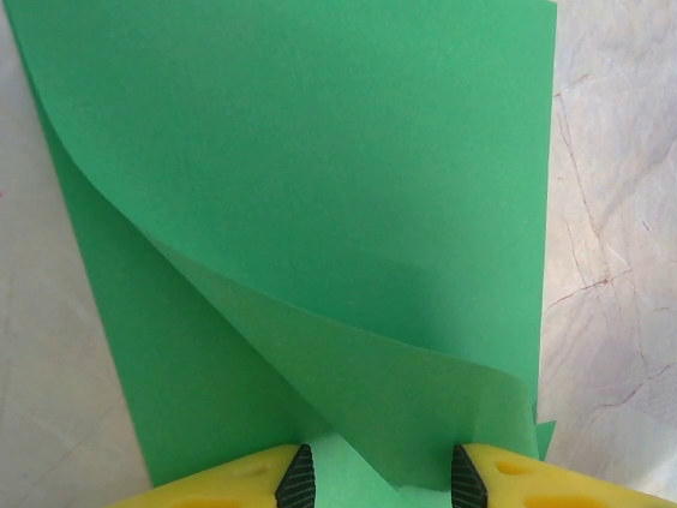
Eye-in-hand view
the paper near 305,183 left-right relation to gripper = left
gripper advance to level with the paper near 305,183 (cm) = 1.1
the paper near 305,183 vertical misalignment, end effector frame (cm; use signs: + is down) = -5.4
